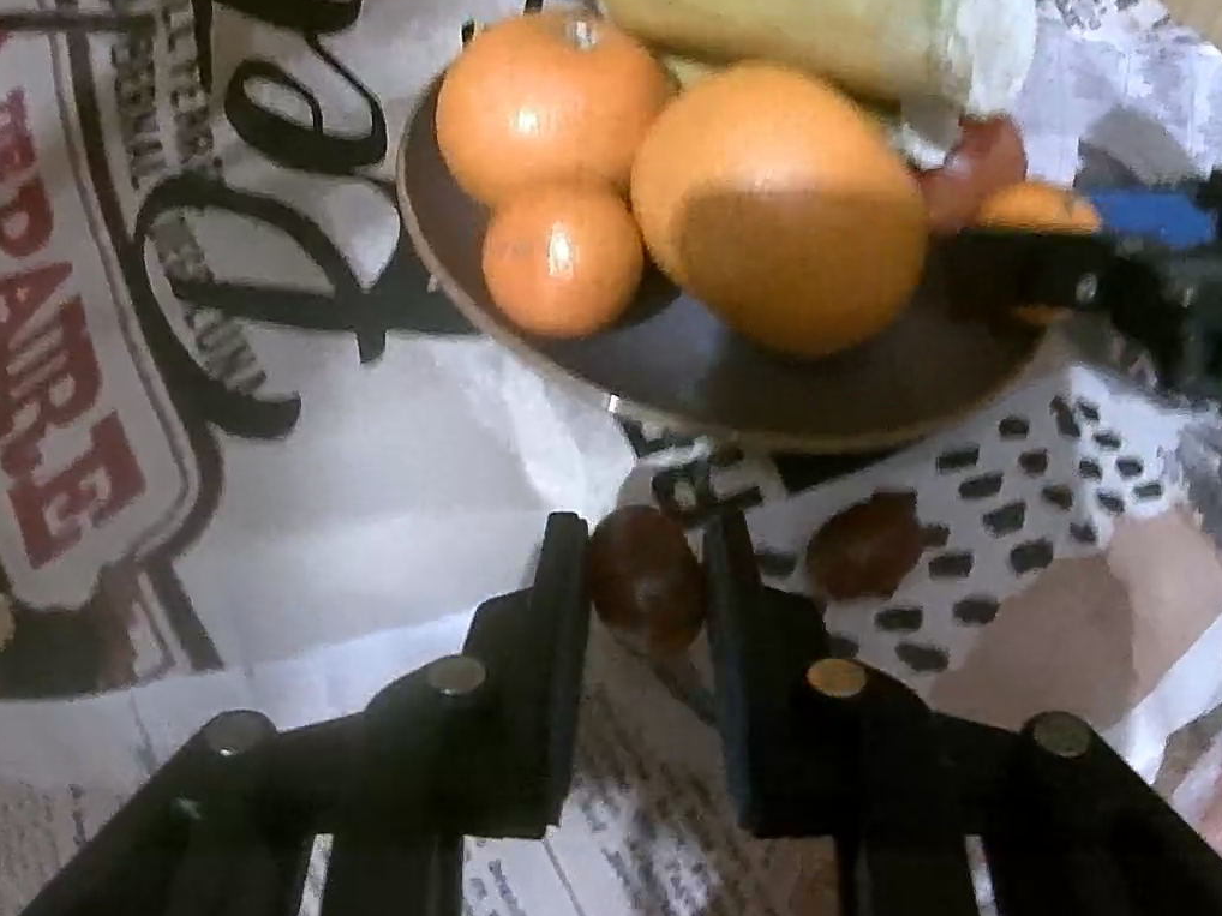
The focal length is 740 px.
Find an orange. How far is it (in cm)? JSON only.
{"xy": [552, 96], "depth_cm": 16.3}
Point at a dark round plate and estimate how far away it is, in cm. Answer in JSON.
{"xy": [665, 361], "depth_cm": 16.6}
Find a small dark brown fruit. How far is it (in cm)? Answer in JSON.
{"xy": [646, 579], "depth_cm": 11.3}
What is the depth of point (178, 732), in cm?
10.7
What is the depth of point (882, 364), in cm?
17.6
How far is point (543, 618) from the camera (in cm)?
9.2
